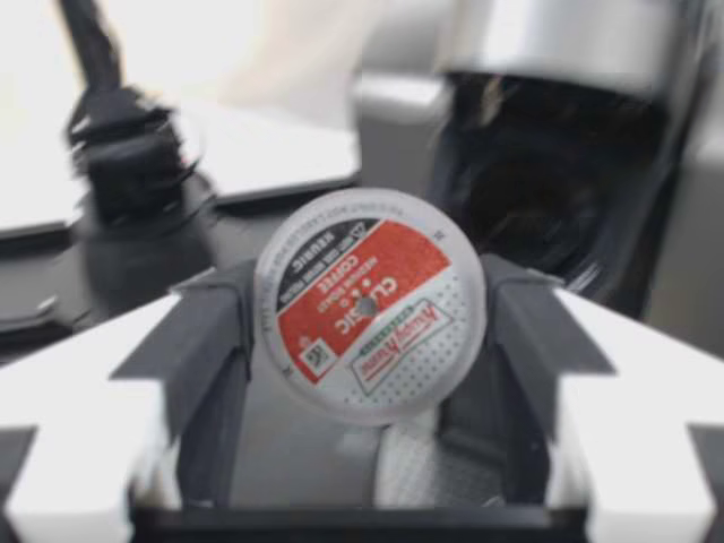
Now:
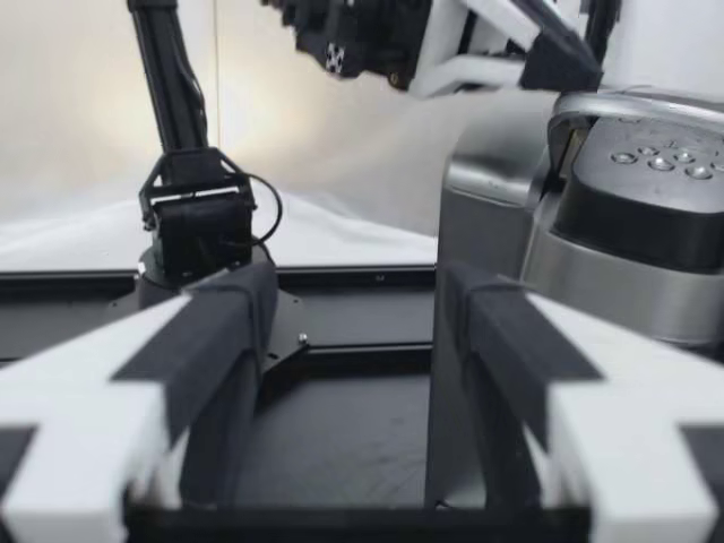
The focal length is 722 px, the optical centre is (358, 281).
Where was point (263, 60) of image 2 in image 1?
out of view
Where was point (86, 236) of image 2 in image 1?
[21, 190]
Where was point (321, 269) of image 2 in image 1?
[265, 194]
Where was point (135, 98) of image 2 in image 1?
[45, 36]
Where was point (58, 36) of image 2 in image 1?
out of view
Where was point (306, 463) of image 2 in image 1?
[263, 397]
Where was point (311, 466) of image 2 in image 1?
[269, 400]
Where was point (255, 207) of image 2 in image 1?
[178, 144]
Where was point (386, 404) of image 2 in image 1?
hidden
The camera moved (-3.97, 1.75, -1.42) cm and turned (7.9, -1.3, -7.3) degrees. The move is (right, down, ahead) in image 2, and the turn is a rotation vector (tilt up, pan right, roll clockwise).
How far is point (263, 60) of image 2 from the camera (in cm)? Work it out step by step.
Same point in image 1: out of view, so can't triangulate
Depth by eye ≈ 99.7 cm
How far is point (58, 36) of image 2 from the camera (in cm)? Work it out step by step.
Same point in image 1: out of view, so can't triangulate
Depth by eye ≈ 89.2 cm
